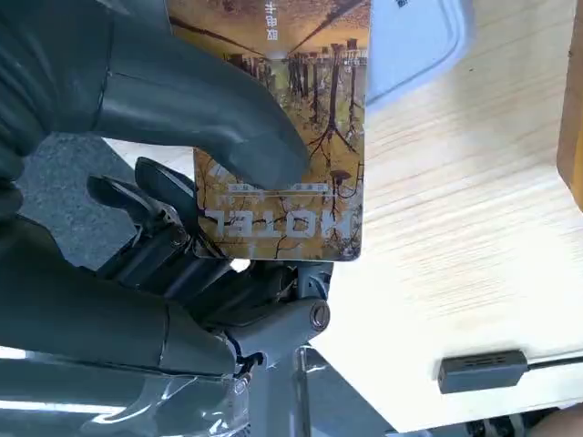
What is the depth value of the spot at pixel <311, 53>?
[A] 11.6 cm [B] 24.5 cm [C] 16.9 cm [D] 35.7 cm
[A]
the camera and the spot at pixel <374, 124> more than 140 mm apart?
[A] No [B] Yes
[B]
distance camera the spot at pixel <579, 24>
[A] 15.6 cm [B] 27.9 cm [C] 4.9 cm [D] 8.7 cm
[A]
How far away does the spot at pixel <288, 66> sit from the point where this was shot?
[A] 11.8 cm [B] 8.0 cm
[A]
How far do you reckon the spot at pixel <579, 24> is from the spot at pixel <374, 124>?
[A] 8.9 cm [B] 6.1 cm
[A]
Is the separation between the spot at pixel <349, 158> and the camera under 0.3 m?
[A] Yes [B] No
[A]
